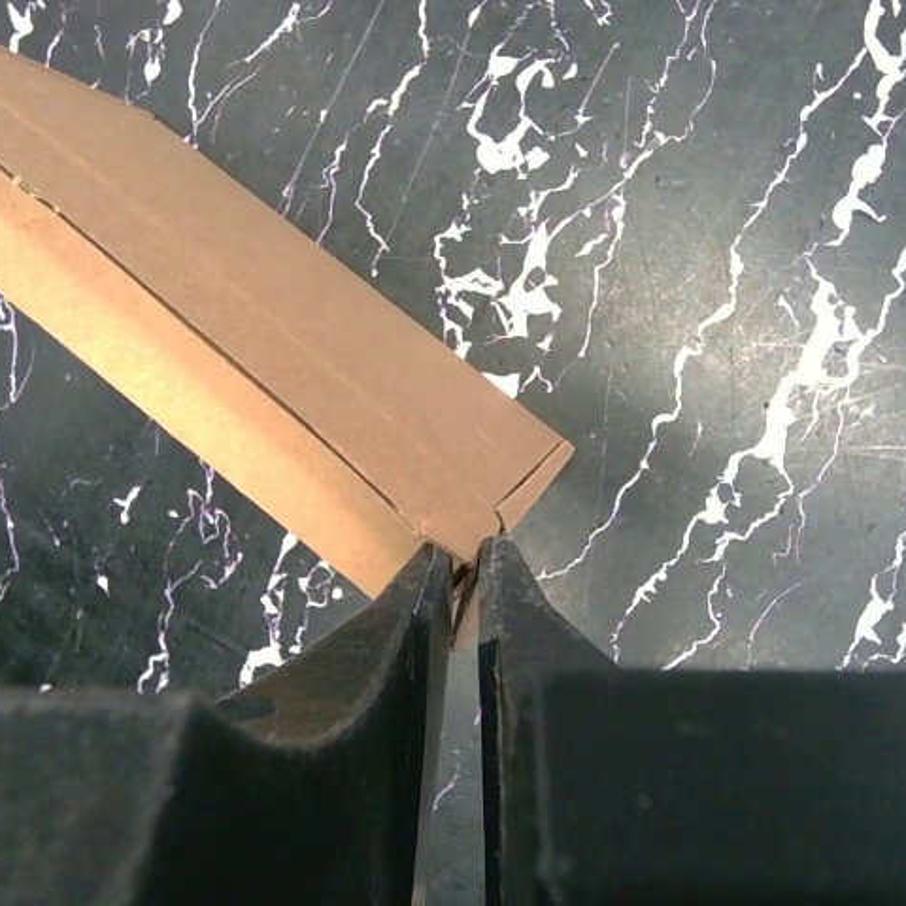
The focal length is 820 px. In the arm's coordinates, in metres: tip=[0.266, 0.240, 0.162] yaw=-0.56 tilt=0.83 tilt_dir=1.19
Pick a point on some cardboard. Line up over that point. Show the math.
Cardboard: at (359, 433)
Where the gripper would land: (505, 523)
Error right in the picture ≈ -0.025 m
Error up in the picture ≈ 0.022 m
Picture right, in the arm's axes = (cos(yaw), sin(yaw)) = (cos(-0.56), sin(-0.56)) = (0.847, -0.531)
Picture up, in the arm's axes = (-sin(yaw), cos(yaw)) = (0.531, 0.847)
Move = error right * picture right + error up * picture up = -0.025 * (0.847, -0.531) + 0.022 * (0.531, 0.847) = (-0.009, 0.032) m
Target = tip + move = (0.266, 0.240) + (-0.009, 0.032) = (0.257, 0.272) m
Length of the move = sqrt((-0.009)^2 + 0.032^2) = 0.033 m
Lined up already (within 0.02 m)? 0.033 >= 0.02, so no
